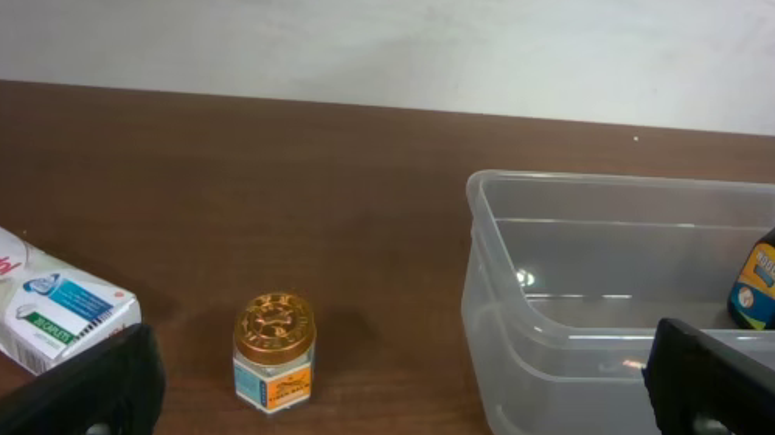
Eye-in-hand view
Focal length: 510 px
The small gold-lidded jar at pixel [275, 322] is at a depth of 24.7 cm.
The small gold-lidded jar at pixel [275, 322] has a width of 3.7 cm.
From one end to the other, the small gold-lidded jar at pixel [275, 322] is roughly 6.0 cm.
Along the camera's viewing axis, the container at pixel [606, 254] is 34.8 cm out.
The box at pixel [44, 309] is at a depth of 25.7 cm.
